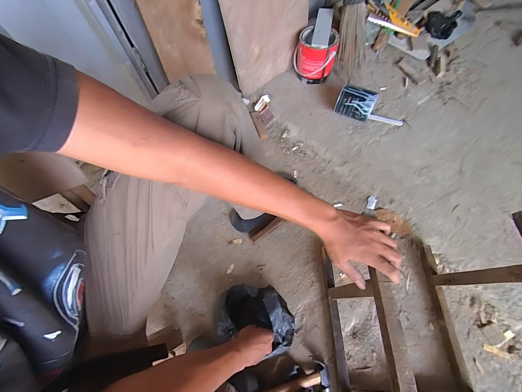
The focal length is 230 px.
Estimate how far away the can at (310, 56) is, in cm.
93.9
